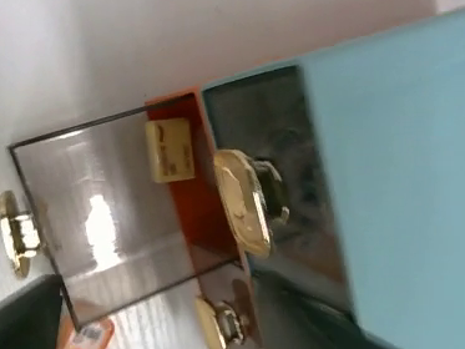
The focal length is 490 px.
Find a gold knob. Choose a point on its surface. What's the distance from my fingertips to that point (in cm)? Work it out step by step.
Where the fingertips would meet: pixel (159, 283), depth ≈ 14.9 cm
Gold knob: pixel (251, 183), depth ≈ 16.3 cm
Ahead = object depth - fingertip depth = 16.3 - 14.9 = 1.4 cm
Right of the fingertips ≈ 3.0 cm
Down from the fingertips ≈ -3.1 cm
Total distance = √(ahead² + right² + down²) = √(1.4² + 3.0² + (-3.1)²) = 4.5 cm
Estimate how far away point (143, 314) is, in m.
0.286
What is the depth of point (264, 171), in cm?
16.5
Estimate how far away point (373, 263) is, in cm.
15.3
